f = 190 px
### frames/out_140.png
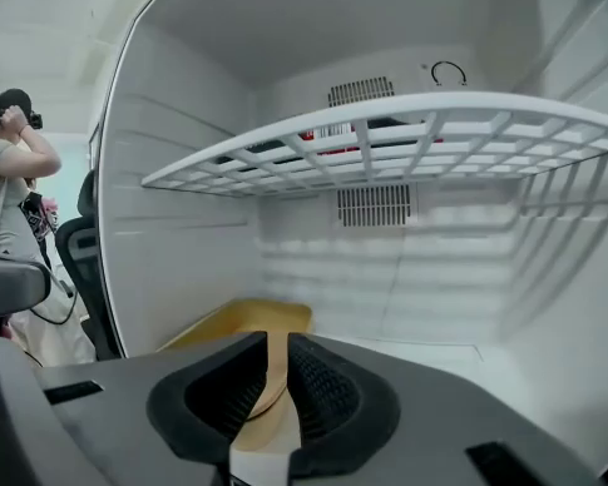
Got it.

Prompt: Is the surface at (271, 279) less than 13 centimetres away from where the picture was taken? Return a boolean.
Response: False

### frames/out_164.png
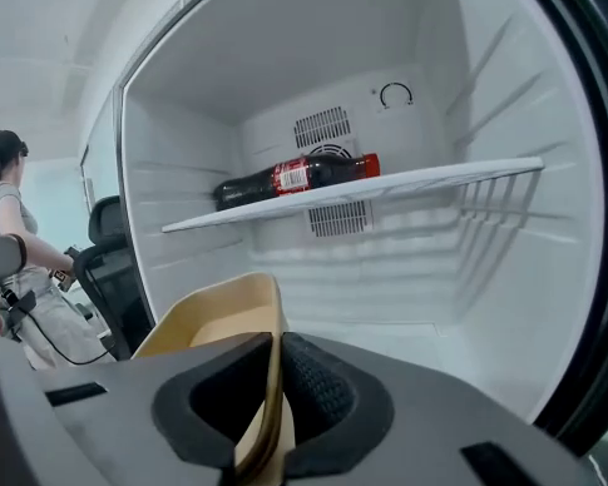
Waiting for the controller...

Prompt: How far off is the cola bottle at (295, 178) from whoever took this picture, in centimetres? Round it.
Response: Maybe 22 centimetres.

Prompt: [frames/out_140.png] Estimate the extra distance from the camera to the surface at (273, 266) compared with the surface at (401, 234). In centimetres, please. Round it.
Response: Roughly 7 centimetres farther from the camera.

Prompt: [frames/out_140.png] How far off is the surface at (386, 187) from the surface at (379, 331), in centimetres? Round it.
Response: About 19 centimetres.

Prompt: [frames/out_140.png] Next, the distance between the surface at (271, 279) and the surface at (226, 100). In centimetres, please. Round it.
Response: 27 centimetres

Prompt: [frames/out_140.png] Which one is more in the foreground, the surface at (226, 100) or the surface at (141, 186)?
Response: The closer one is the surface at (141, 186).

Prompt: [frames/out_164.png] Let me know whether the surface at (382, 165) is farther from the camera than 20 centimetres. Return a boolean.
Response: True

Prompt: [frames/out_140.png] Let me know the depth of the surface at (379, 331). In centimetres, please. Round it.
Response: The depth is 25 centimetres.

